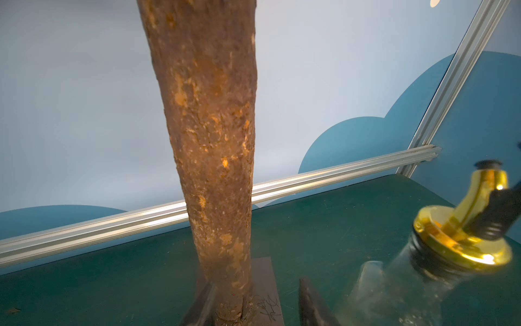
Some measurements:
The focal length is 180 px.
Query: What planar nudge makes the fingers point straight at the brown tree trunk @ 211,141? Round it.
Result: left by 3 centimetres, up by 6 centimetres
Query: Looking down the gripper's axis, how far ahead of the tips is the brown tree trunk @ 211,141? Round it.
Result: 4 centimetres
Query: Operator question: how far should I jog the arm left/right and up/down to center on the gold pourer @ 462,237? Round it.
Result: right by 10 centimetres, up by 3 centimetres
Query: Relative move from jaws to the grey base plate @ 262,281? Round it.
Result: right by 1 centimetre, down by 21 centimetres, forward by 15 centimetres
